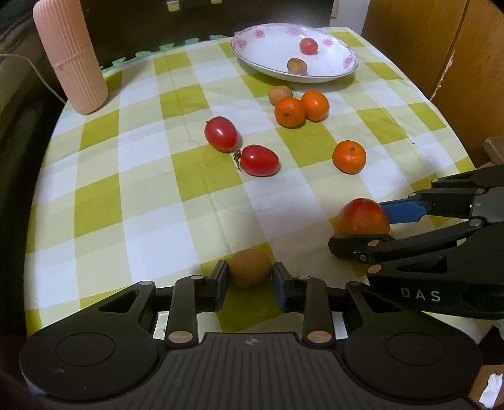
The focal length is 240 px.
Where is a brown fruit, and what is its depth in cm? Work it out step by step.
Position in the image: (249, 265)
Opposite edges: (245, 249), (254, 285)
Span in pixels = √((254 - 245)² + (285 - 249)²) = 37 px
Actual span ≈ 2.4 cm
Distance = focal length × actual span / span in pixels = 240 × 2.4 / 37 = 15.6 cm
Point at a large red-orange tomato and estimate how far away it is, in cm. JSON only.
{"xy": [363, 217], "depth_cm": 15.7}
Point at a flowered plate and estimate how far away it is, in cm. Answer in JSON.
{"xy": [266, 47], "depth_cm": 30.7}
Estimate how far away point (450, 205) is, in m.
0.120
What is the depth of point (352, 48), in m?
0.337
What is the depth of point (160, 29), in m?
0.300
